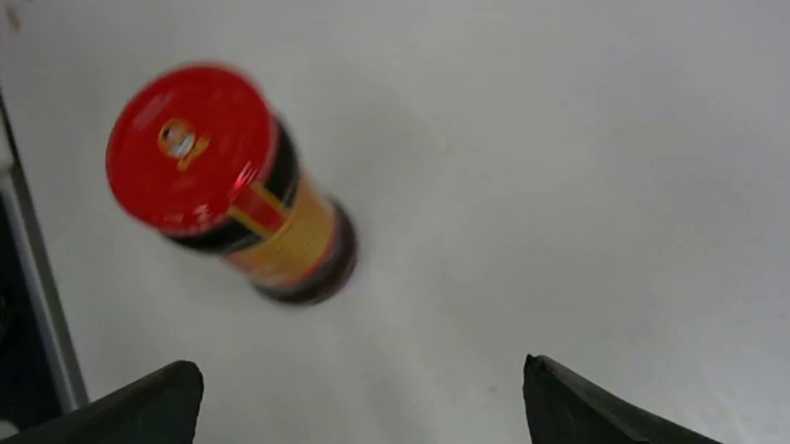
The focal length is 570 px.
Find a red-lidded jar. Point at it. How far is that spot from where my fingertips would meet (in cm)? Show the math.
Where the fingertips would meet: pixel (360, 371), depth ≈ 14.9 cm
Red-lidded jar: pixel (201, 162), depth ≈ 20.0 cm
Forward = object depth - fingertip depth = 20.0 - 14.9 = 5.1 cm
Right of the fingertips ≈ -5.8 cm
Down from the fingertips ≈ -6.8 cm
Distance = sqrt(forward^2 + right^2 + down^2) = sqrt(5.1^2 + (-5.8)^2 + (-6.8)^2) = 10.3 cm
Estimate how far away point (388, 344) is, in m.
0.304
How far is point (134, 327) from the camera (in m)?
0.343
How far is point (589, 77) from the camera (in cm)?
31.7
